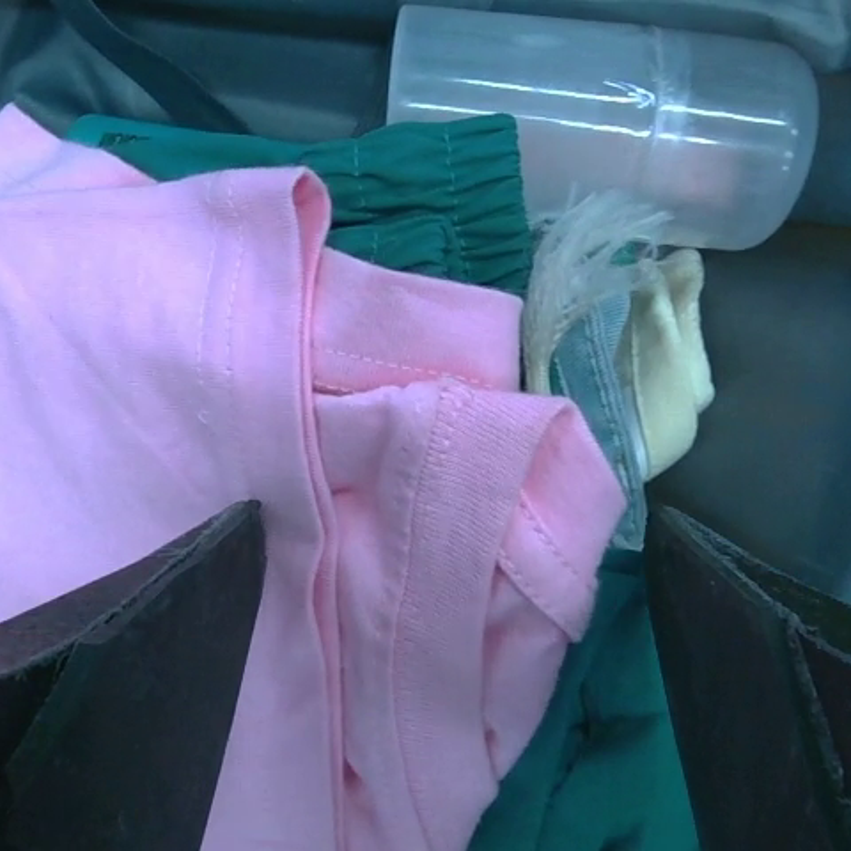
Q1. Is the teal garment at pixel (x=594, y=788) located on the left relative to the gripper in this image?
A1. no

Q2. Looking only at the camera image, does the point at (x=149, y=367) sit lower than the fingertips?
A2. no

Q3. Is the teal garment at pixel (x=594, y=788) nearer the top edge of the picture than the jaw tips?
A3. no

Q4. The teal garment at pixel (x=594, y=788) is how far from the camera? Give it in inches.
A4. roughly 6.1 inches

